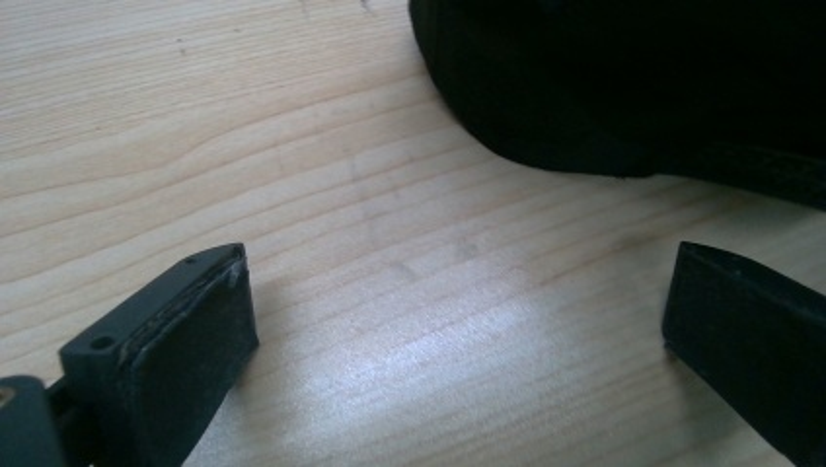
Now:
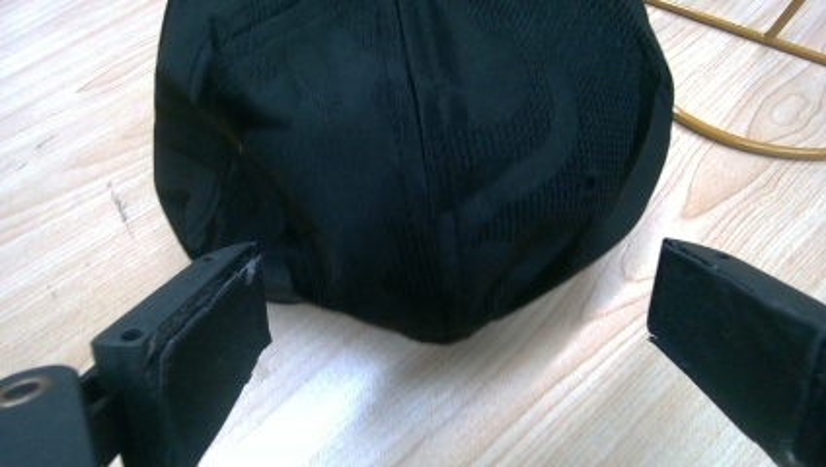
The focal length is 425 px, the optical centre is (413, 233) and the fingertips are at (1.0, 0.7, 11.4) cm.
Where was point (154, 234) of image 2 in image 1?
[337, 21]
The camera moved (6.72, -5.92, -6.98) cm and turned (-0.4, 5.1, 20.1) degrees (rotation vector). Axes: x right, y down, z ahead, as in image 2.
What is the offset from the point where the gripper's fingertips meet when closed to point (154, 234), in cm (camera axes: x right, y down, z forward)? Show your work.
Match in image 1: (337, 21)
Lens distortion: small
Without the rotation = (337, 21) rotated by (0.4, -5.1, -20.1) degrees = (226, 58)
Disparity in y = 58 - 234 = -176 px
Pixels from centre = 58 - 233 = -175 px
Depth = (focal length * move down - pixels from centre * move ahead) / disparity = (425 * (-5.92) - (-175) * (-6.98)) / (-176) = (-2516 - 1221.5) / (-176) = -3737.5 / (-176) = 21.2 cm
Right of the camera = (x - centre x) * depth / focal length = (154 - 413) * 21.2 / 425 = -12.9 cm
Down from the camera = (y - centre y) * depth / focal length = (234 - 233) * 21.2 / 425 = 0.0 cm
From the fingertips = (right, down, depth) - fingertips = (-12.9, 0.0, 21.2) - (1.0, 0.7, 11.4) = (-13.9, -0.7, 9.8) cm
Would the fingertips close on that exact spot? no
